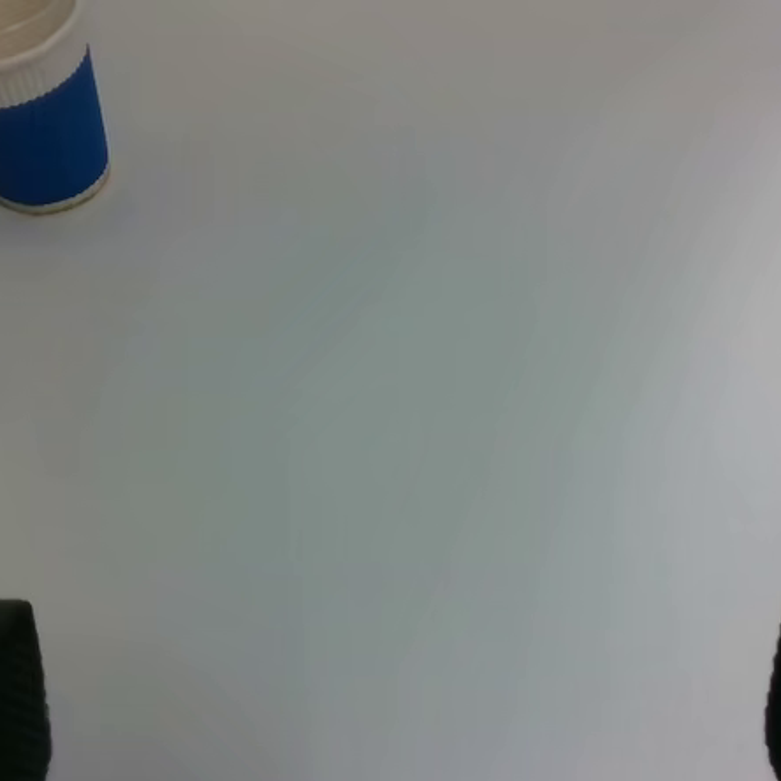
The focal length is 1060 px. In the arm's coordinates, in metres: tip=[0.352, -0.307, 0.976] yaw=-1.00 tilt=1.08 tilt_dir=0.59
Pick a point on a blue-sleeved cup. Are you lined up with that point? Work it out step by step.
Blue-sleeved cup: at (4, 65)
Spot straight below the gripper: below the picture
Gap right in the picture ≈ -0.151 m
Gap up in the picture ≈ 0.317 m
Picture right, in the arm's axes = (cos(yaw), sin(yaw)) = (cos(-1.00), sin(-1.00)) = (0.540, -0.841)
Picture up, in the arm's axes = (-sin(yaw), cos(yaw)) = (0.841, 0.540)
Move = gap right × picture right + gap up × picture up = -0.151 × (0.540, -0.841) + 0.317 × (0.841, 0.540) = (0.185, 0.298) m
Target = tip + move = (0.352, -0.307) + (0.185, 0.298) = (0.537, -0.009) m
Length of the move = √(0.185² + 0.298²) = 0.351 m
Lined up (within 0.02 m)? 0.351 ≥ 0.02, so no
